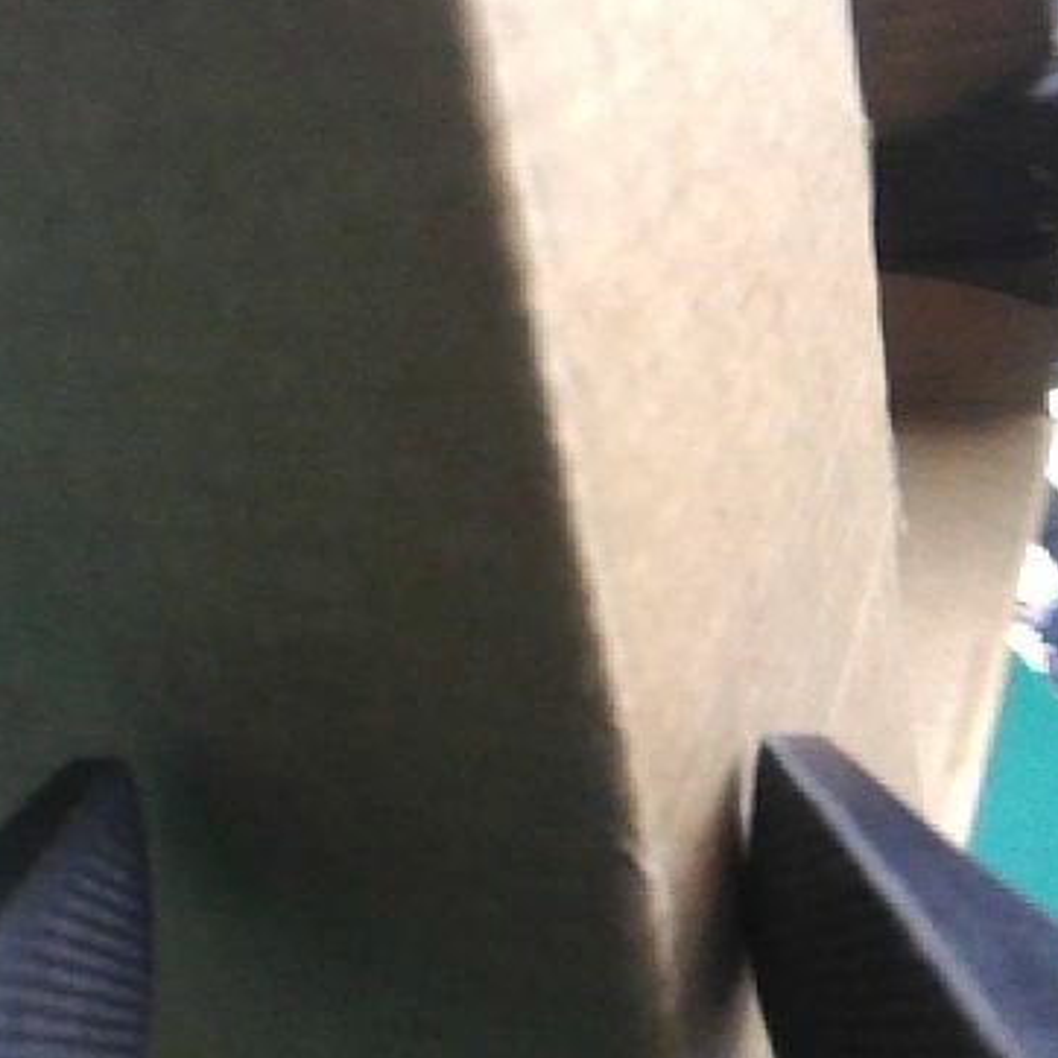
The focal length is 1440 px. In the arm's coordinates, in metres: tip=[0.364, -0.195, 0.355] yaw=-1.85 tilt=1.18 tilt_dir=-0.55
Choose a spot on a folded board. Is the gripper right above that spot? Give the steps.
Folded board: pixel (238, 282)
Going straight down, the gripper lands at: (449, 851)
Gap right in the picture ≈ -0.038 m
Gap up in the picture ≈ 0.016 m
Picture right, in the arm's axes = (cos(yaw), sin(yaw)) = (cos(-1.85), sin(-1.85)) = (-0.276, -0.961)
Picture up, in the arm's axes = (-sin(yaw), cos(yaw)) = (0.961, -0.276)
Move = gap right × picture right + gap up × picture up = -0.038 × (-0.276, -0.961) + 0.016 × (0.961, -0.276) = (0.026, 0.032) m
Target = tip + move = (0.364, -0.195) + (0.026, 0.032) = (0.390, -0.163) m
Length of the move = √(0.026² + 0.032²) = 0.041 m
Lined up (within 0.02 m)? 0.041 ≥ 0.02, so no
